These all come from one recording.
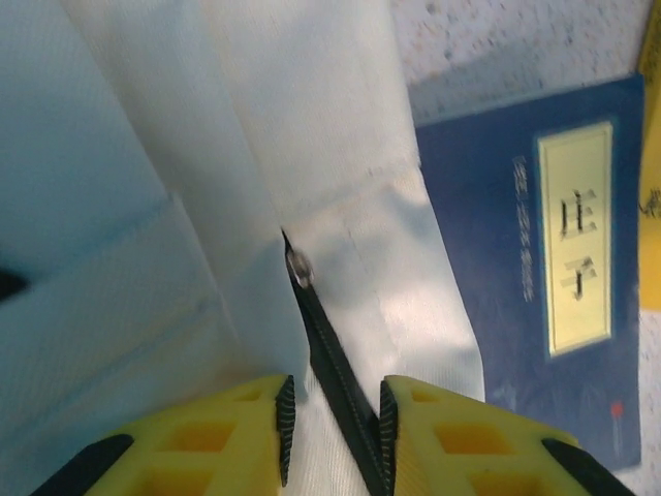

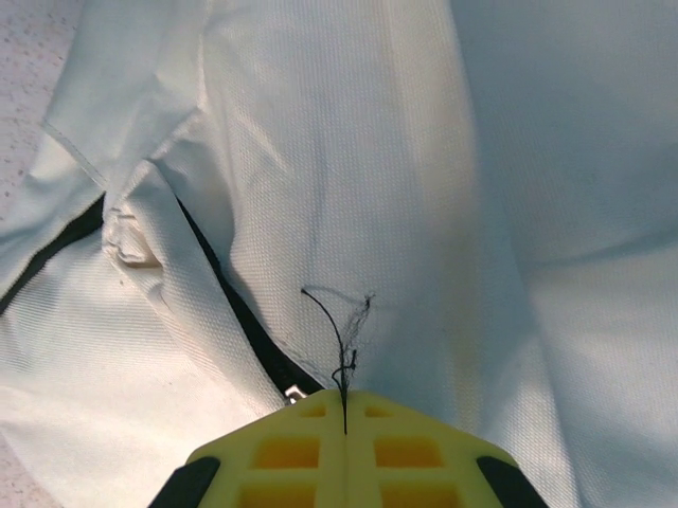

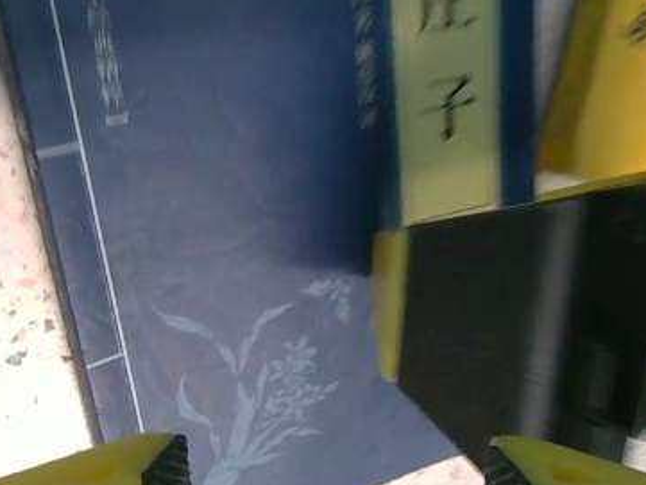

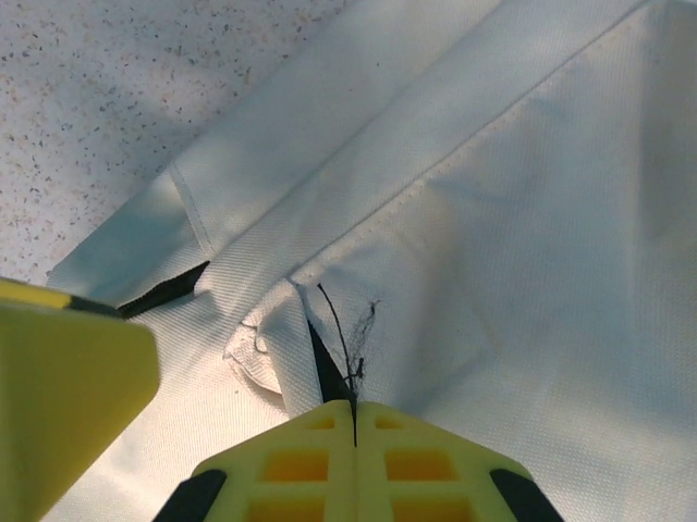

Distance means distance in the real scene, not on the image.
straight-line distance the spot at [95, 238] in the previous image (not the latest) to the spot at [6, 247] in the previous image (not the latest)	1.9 centimeters
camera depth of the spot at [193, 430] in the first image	7.1 centimeters
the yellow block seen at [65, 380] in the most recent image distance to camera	7.0 centimeters
